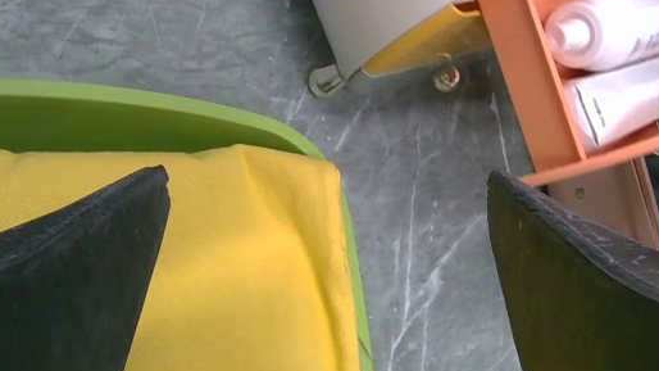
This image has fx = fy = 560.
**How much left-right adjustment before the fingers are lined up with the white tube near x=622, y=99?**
Right: 14.4 cm

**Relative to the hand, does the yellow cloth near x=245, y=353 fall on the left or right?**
Left

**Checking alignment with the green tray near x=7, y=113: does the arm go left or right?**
Left

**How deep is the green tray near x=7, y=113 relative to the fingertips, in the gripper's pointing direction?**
7.3 cm

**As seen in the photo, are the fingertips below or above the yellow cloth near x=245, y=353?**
Above

